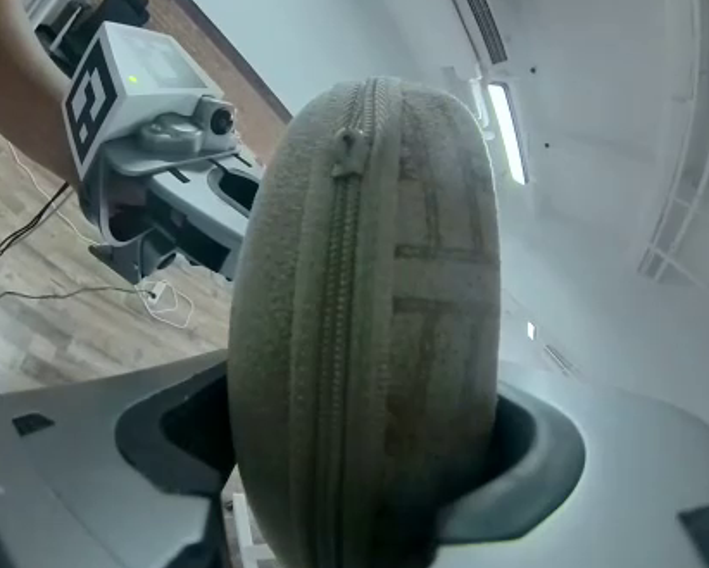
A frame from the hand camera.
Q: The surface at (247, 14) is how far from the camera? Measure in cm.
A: Close to 175.5 cm.
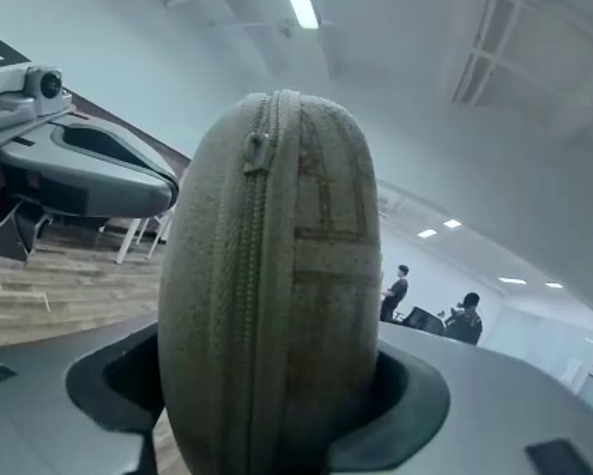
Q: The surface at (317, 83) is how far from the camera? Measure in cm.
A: Close to 257.2 cm.
